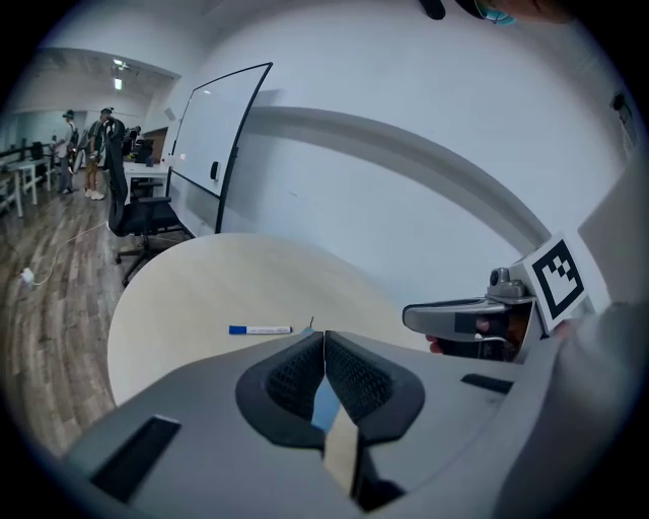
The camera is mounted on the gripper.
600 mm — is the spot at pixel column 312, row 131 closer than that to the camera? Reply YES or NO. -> NO
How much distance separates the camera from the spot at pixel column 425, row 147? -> The spot at pixel column 425, row 147 sits about 61.0 cm away.
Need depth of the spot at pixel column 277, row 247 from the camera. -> Somewhere near 80.1 cm.
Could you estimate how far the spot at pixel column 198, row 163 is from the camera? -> That's 88.4 cm.
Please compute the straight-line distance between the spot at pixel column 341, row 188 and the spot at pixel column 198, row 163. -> It's about 113.8 cm.
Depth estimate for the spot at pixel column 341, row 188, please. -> 90.5 cm.
